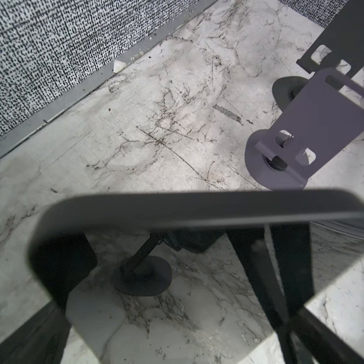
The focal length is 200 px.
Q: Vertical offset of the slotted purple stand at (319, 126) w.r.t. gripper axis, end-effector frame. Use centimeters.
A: up: 5.2
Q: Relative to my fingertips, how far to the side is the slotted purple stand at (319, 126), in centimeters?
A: right: 13.4
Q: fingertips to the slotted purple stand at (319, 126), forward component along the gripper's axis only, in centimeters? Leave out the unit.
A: 12.2
